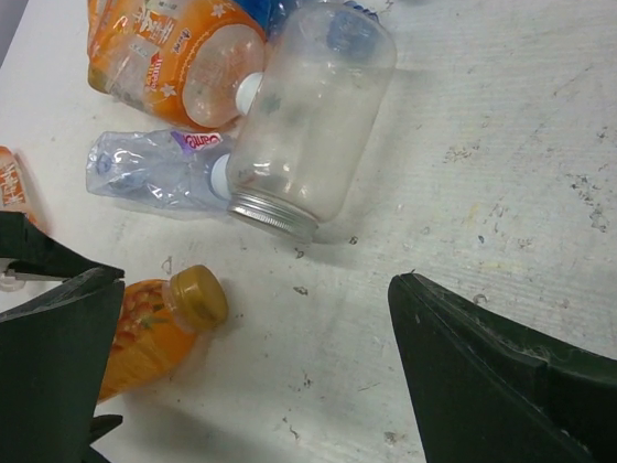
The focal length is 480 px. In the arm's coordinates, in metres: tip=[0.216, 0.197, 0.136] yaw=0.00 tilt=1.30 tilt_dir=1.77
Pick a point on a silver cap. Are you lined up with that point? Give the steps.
Silver cap: at (271, 216)
Going straight down, the gripper lands at: (404, 331)
Error right in the image ~ -0.048 m
Error up in the image ~ 0.059 m
Image right, in the arm's axes = (cos(yaw), sin(yaw)) = (cos(0.00), sin(0.00)) = (1.000, 0.000)
Image up, in the arm's axes = (-sin(yaw), cos(yaw)) = (0.000, 1.000)
Move = error right * image right + error up * image up = -0.048 * (1.000, 0.000) + 0.059 * (0.000, 1.000) = (-0.048, 0.059) m
Goal = tip + move = (0.216, 0.197) + (-0.048, 0.059) = (0.168, 0.256) m
Length of the move = sqrt((-0.048)**2 + 0.059**2) = 0.076 m
Lined up (within 0.02 m)? 0.076 >= 0.02, so no
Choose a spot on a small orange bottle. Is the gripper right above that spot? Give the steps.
Small orange bottle: at (177, 309)
Going straight down, the gripper lands at: (404, 331)
Error right in the image ~ -0.128 m
Error up in the image ~ 0.020 m
Image right, in the arm's axes = (cos(yaw), sin(yaw)) = (cos(0.00), sin(0.00)) = (1.000, 0.000)
Image up, in the arm's axes = (-sin(yaw), cos(yaw)) = (0.000, 1.000)
Move = error right * image right + error up * image up = -0.128 * (1.000, 0.000) + 0.020 * (0.000, 1.000) = (-0.128, 0.020) m
Goal = tip + move = (0.216, 0.197) + (-0.128, 0.020) = (0.088, 0.217) m
Length of the move = sqrt((-0.128)**2 + 0.020**2) = 0.130 m
Lined up (within 0.02 m)? 0.130 >= 0.02, so no
